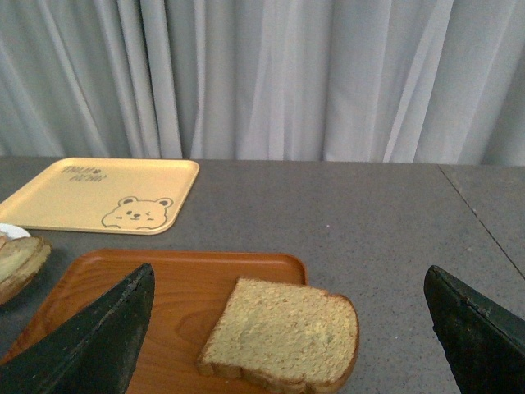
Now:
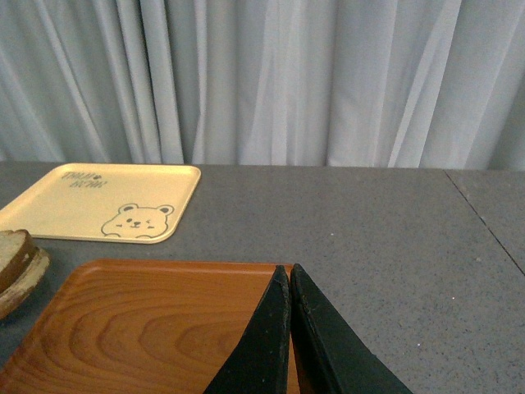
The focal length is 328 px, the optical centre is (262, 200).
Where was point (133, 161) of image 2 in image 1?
[132, 155]
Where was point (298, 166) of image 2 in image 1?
[295, 161]
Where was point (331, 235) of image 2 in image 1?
[327, 226]
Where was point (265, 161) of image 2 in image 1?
[262, 156]
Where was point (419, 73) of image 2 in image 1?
[413, 69]
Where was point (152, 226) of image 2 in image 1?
[152, 218]
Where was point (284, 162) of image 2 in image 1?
[281, 157]
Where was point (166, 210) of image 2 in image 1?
[166, 203]
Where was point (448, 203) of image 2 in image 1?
[441, 197]
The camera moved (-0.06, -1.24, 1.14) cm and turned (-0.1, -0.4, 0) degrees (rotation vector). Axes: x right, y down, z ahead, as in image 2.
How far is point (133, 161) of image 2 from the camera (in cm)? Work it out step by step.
Match in image 1: (132, 155)
Lens distortion: small
Corrected for the turn = (132, 155) rotated by (0.1, 0.4, 0) degrees = (135, 155)
Shift in y = 155 − 161 = -6 px, too small to triangulate
Estimated depth ≈ 71.3 cm
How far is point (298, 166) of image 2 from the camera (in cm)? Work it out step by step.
Match in image 1: (295, 161)
Lens distortion: small
Corrected for the turn = (295, 161) rotated by (0.1, 0.4, 0) degrees = (297, 160)
Shift in y = 160 − 166 = -6 px, too small to triangulate
Estimated depth ≈ 70.0 cm
